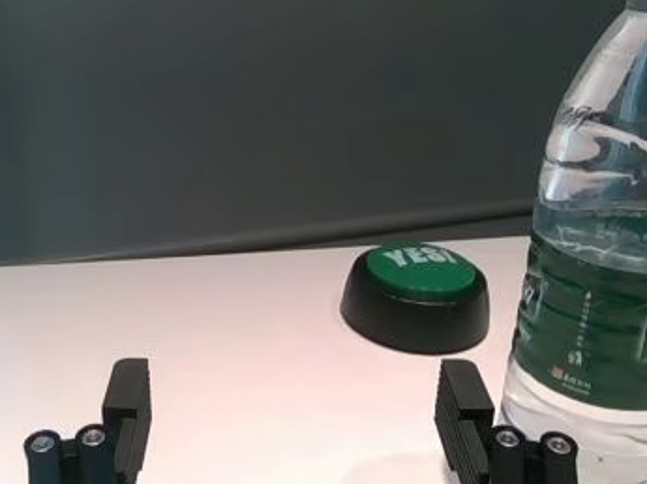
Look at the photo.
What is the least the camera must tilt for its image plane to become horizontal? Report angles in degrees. 66
